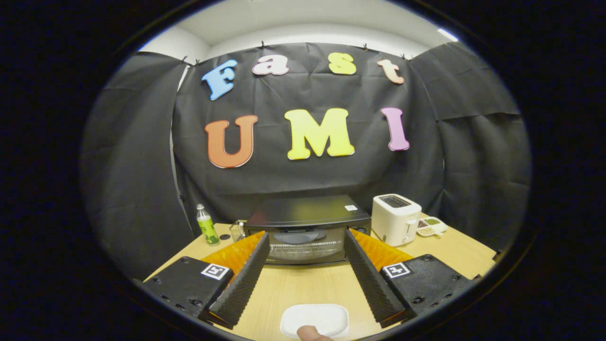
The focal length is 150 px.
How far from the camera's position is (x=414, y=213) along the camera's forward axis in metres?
0.383

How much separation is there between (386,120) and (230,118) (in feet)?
2.932

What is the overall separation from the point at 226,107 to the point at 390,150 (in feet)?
3.230

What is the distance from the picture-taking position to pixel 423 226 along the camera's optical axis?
1.557ft

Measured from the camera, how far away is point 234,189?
72.9cm

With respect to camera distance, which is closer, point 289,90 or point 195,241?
point 195,241

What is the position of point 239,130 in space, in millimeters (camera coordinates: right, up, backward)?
(-358, 283, -743)

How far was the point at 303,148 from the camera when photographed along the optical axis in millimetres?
762

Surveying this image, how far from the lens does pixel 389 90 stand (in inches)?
30.02

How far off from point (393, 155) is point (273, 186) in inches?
26.59

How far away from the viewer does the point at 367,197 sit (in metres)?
0.770

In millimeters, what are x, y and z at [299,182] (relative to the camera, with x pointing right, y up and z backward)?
(-35, -28, -743)

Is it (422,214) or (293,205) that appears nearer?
(293,205)

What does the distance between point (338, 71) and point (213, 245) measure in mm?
1255

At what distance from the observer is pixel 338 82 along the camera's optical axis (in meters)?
0.765

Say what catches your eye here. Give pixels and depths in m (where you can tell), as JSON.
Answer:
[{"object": "white pop-up toaster", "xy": [395, 219], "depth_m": 0.404}, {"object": "small clear container", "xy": [237, 230]}, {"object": "black toaster oven", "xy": [307, 229], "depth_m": 0.344}, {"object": "small white tray", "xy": [432, 226], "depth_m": 0.452}, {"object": "white plate", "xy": [315, 318]}, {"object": "clear bottle", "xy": [207, 225]}]

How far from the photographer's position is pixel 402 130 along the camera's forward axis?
75.8cm

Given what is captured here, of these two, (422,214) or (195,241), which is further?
(422,214)
